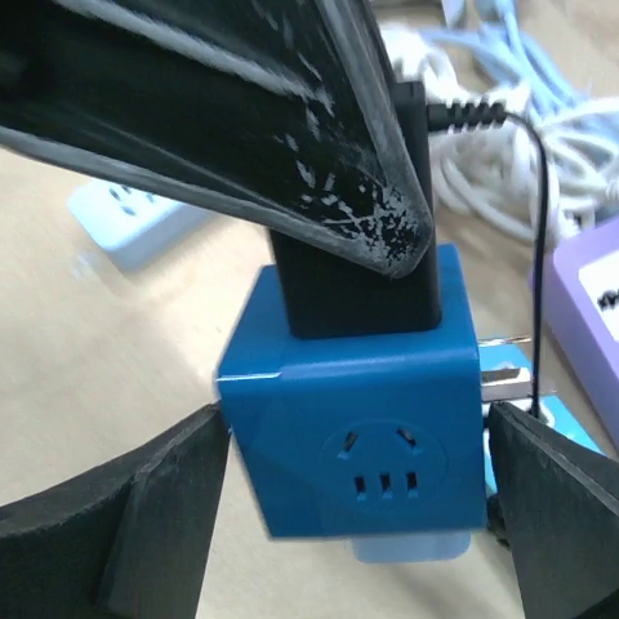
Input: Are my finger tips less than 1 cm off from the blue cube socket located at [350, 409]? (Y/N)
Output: N.
